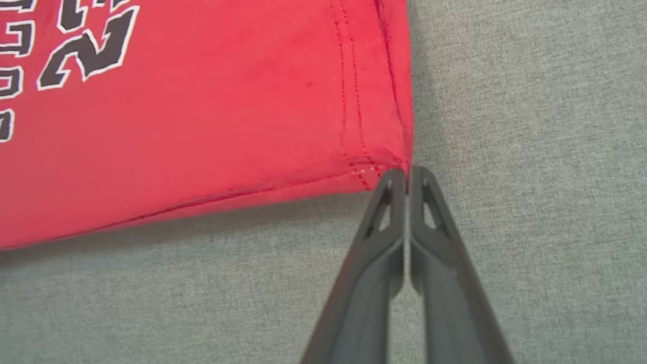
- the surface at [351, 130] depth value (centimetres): 15.6
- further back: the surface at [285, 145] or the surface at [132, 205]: surface at [132, 205]
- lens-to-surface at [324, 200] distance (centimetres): 18.5
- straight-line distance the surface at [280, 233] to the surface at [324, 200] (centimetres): 2.6
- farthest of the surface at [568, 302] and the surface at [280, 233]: surface at [280, 233]
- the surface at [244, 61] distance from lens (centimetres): 19.6
